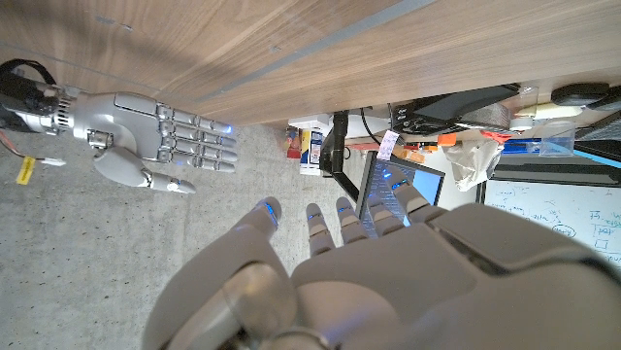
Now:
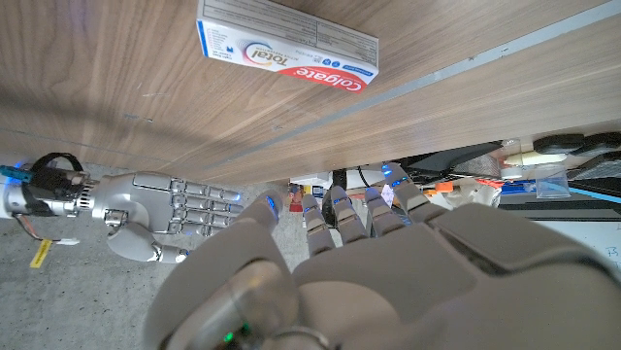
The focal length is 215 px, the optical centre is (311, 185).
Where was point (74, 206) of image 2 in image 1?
[52, 123]
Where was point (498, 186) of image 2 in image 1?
[502, 141]
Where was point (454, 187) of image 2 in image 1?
[457, 141]
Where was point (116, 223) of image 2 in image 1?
[101, 145]
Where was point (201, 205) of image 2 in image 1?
[191, 135]
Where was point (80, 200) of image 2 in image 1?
[57, 117]
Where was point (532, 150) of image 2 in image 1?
[549, 101]
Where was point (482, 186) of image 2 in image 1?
[486, 142]
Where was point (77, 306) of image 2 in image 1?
[79, 231]
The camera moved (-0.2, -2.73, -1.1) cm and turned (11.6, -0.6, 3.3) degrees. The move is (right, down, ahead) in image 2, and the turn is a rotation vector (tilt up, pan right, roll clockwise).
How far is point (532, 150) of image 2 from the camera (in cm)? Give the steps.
In image 1: (549, 101)
Lens distortion: small, but non-square pixels can throw off triangulation
Estimated depth ≈ 55.5 cm
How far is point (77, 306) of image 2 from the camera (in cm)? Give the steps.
In image 1: (79, 231)
Lens distortion: small, but non-square pixels can throw off triangulation
Estimated depth ≈ 64.9 cm
